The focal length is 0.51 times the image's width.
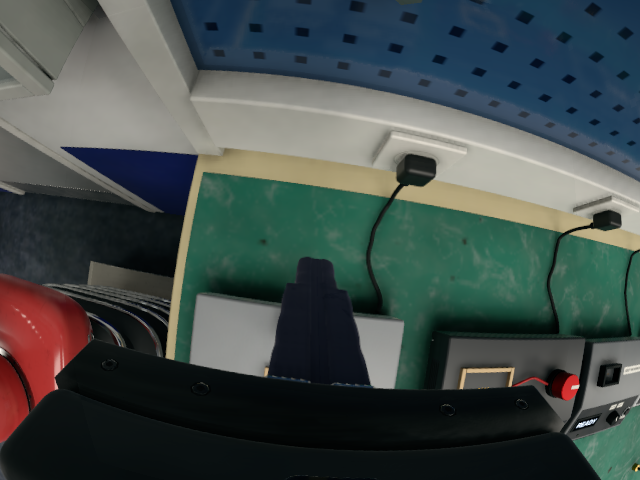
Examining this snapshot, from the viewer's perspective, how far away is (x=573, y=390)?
1.100ft

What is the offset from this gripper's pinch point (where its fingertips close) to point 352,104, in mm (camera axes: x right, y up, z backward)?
(35, 150, -81)

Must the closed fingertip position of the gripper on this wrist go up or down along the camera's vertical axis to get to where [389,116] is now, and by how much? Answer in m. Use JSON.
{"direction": "up", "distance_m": 0.139}

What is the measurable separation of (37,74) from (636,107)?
0.493 m

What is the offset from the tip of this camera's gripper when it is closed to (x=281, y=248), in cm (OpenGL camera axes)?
(-4.7, 1.1, -22.8)

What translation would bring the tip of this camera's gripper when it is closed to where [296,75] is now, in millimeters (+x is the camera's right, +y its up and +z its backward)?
(-18, 180, -78)

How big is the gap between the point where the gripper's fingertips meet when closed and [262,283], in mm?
234

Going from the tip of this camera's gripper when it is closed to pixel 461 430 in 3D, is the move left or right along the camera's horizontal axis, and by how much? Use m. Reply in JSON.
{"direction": "right", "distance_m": 0.036}

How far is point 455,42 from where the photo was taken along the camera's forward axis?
205 millimetres

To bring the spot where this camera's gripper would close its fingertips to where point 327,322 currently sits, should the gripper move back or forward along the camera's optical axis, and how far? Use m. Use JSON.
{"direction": "back", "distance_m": 0.081}

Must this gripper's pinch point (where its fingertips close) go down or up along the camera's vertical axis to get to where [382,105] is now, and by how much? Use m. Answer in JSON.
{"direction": "up", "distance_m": 0.151}

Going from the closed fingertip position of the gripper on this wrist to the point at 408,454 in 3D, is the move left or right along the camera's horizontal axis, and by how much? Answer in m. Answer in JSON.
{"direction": "right", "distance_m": 0.022}

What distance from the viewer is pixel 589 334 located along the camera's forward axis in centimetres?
45.5

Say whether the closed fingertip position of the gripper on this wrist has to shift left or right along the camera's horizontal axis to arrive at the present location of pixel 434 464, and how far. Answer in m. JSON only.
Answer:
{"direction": "right", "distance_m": 0.026}

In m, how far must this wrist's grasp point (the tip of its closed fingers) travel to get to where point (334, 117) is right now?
0.163

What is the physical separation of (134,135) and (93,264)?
81.3 centimetres

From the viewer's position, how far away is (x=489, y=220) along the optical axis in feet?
1.526

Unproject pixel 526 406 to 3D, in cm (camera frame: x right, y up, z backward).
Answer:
(5.6, -4.5, -6.8)

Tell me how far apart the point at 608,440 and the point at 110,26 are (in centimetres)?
109.3

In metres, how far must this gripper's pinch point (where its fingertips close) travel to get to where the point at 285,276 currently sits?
0.229
